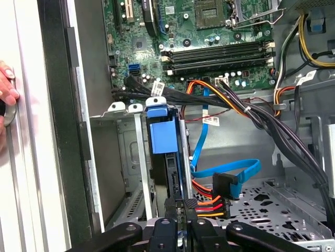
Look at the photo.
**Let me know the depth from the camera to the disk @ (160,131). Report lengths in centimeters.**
Maybe 17.9 cm.

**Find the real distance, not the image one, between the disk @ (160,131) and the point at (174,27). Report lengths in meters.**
Straight line: 0.207 m.

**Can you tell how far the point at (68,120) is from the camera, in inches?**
6.5 in or so.

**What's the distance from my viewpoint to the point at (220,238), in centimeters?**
It's about 9.0 cm away.

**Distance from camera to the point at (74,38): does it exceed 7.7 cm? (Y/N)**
Y

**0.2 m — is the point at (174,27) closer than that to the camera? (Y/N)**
N

